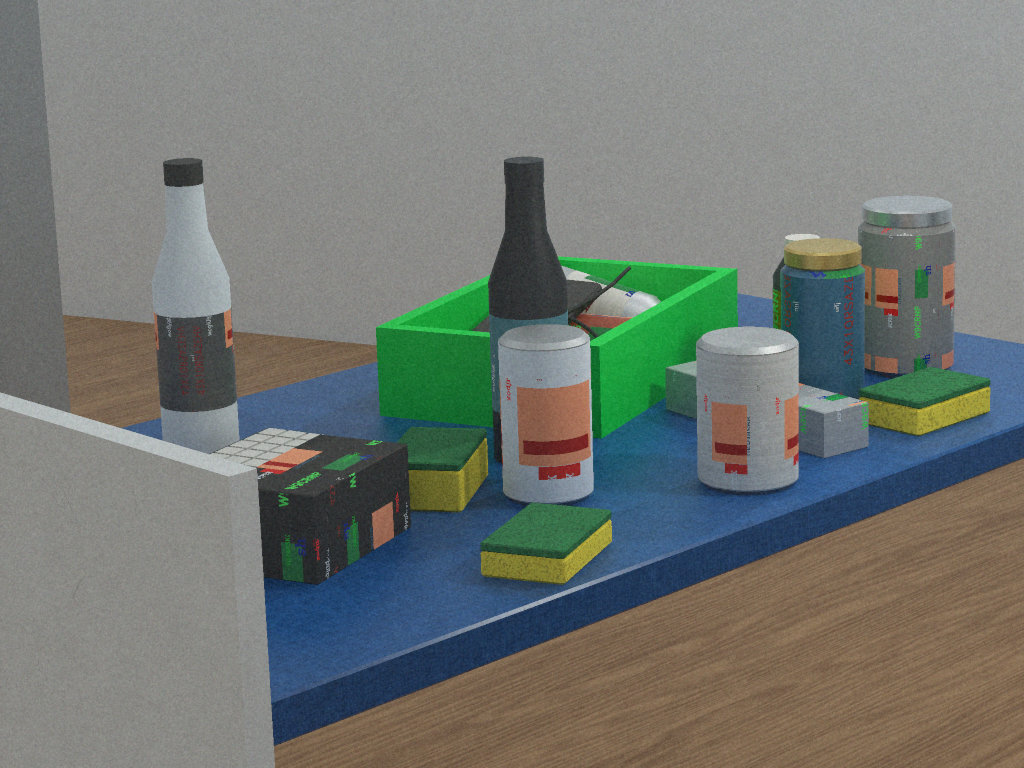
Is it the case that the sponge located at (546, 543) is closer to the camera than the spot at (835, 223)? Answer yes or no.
yes

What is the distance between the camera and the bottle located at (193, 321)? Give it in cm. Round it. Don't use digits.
one hundred eighty-eight centimetres

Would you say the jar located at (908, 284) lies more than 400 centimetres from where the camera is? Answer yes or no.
no

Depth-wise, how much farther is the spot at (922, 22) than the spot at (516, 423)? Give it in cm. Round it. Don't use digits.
two hundred fifty-eight centimetres

